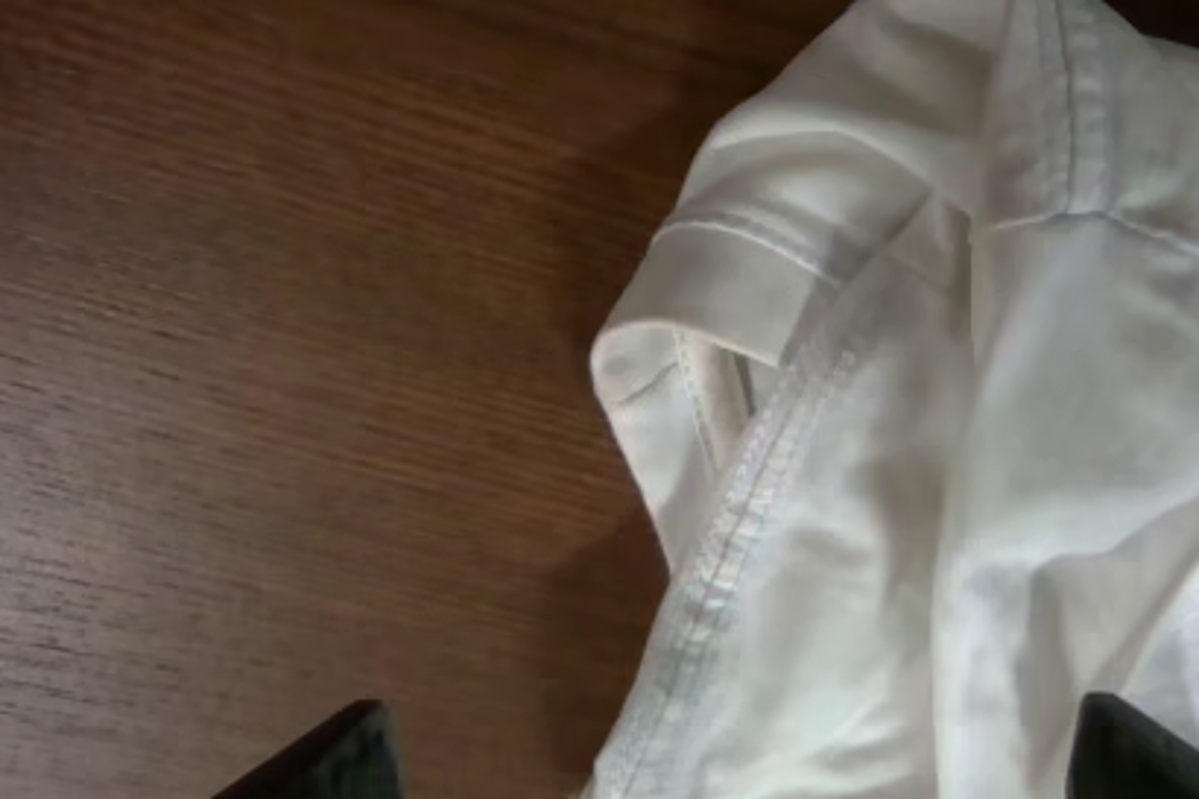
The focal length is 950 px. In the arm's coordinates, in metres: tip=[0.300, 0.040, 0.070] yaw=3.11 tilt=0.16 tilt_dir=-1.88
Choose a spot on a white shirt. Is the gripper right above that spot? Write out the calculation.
White shirt: pixel (1139, 381)
Going straight down, the gripper lands at: (722, 523)
Offset right in the image ≈ 0.059 m
Offset up in the image ≈ 0.025 m
Image right, in the arm's axes = (cos(yaw), sin(yaw)) = (cos(3.11), sin(3.11)) = (-1.000, 0.032)
Image up, in the arm's axes = (-sin(yaw), cos(yaw)) = (-0.032, -1.000)
Move = offset right · image right + offset up · image up = 0.059 · (-1.000, 0.032) + 0.025 · (-0.032, -1.000) = (-0.060, -0.023) m
Goal = tip + move = (0.300, 0.040) + (-0.060, -0.023) = (0.240, 0.017) m
Length of the move = √((-0.060)² + (-0.023)²) = 0.064 m
Lined up (within 0.02 m)? 0.064 ≥ 0.02, so no
